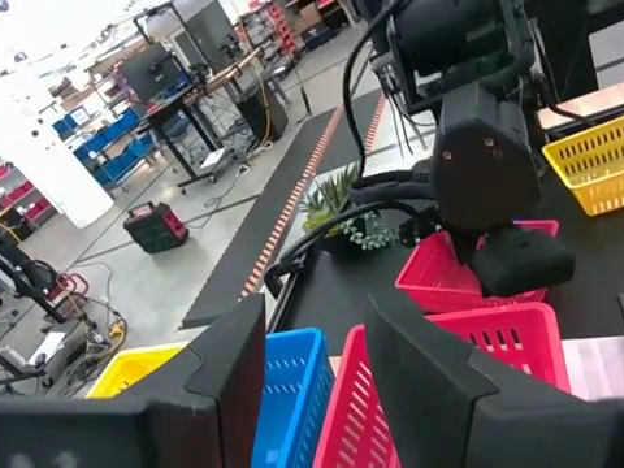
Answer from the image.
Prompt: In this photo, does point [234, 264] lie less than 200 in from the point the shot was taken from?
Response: Yes

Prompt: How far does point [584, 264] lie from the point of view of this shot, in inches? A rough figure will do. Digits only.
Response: 19

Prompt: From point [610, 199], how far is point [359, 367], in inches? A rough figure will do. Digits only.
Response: 16

